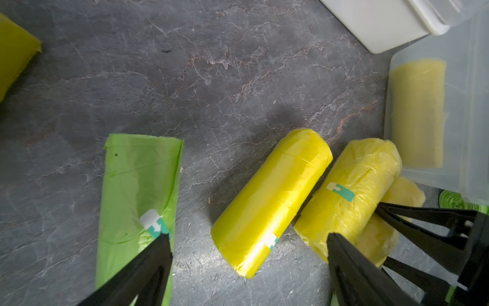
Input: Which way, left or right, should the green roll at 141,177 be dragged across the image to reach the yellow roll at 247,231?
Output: right
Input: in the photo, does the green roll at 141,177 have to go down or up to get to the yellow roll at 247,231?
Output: down
